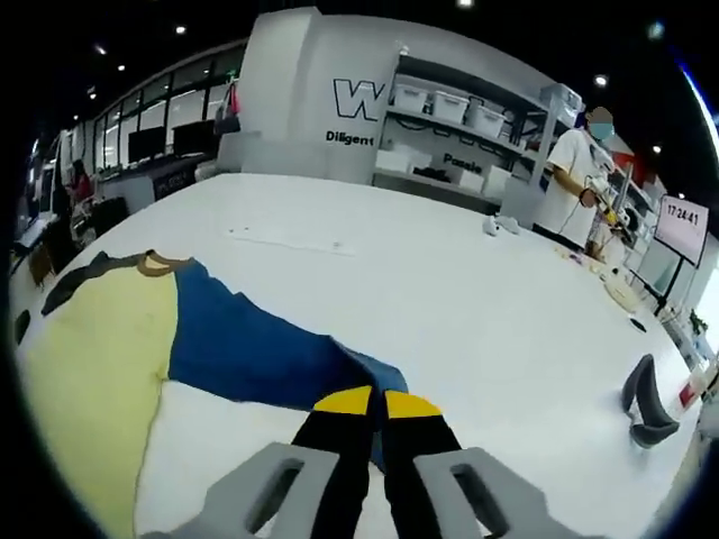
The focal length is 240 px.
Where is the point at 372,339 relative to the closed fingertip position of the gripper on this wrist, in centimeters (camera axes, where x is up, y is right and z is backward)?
(-1.1, -1.1, -13.6)

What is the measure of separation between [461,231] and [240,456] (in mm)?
698

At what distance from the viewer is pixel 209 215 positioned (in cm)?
47.2

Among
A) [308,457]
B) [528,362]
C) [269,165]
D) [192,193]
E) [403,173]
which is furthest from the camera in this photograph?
[403,173]

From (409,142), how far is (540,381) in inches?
100.00

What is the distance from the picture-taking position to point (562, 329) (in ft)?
1.11

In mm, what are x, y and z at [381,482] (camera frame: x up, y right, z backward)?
(-158, 7, -136)

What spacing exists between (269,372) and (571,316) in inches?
22.33

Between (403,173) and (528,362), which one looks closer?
(528,362)

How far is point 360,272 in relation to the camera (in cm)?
37.3

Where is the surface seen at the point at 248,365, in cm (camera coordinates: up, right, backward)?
(-8.1, -11.9, -19.6)

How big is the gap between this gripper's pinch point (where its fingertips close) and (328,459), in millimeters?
76

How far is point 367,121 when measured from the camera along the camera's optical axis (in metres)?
2.09

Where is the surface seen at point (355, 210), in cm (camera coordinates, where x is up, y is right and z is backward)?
(19.2, -4.6, -62.3)

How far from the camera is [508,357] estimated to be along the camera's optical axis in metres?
0.27

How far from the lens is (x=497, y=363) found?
25.9 centimetres

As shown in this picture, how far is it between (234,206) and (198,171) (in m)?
1.78

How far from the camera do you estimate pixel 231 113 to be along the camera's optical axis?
165.4 cm

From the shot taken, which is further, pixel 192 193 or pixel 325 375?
pixel 192 193

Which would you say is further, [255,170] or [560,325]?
[255,170]

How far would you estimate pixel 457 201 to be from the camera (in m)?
2.38

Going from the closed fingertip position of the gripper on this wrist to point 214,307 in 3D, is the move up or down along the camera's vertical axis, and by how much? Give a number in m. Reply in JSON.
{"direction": "up", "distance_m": 0.023}

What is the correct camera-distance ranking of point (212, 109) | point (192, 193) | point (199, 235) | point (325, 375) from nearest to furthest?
point (325, 375) < point (199, 235) < point (192, 193) < point (212, 109)

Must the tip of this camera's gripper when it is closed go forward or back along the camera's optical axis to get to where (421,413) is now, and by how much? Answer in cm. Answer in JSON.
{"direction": "back", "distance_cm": 4.4}

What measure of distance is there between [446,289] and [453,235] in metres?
0.29

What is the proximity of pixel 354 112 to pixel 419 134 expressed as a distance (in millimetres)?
730

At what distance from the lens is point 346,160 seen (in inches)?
91.61
